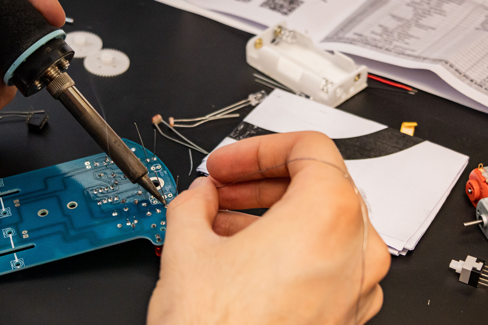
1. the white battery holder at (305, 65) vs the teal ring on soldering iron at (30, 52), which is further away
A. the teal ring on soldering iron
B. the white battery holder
B.
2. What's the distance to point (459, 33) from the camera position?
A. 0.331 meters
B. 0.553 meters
A.
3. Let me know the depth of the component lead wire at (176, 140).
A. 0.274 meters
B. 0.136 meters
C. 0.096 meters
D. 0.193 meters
A.
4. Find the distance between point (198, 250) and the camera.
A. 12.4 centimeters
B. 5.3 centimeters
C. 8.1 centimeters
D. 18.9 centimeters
D.
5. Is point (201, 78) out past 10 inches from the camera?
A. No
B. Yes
B.
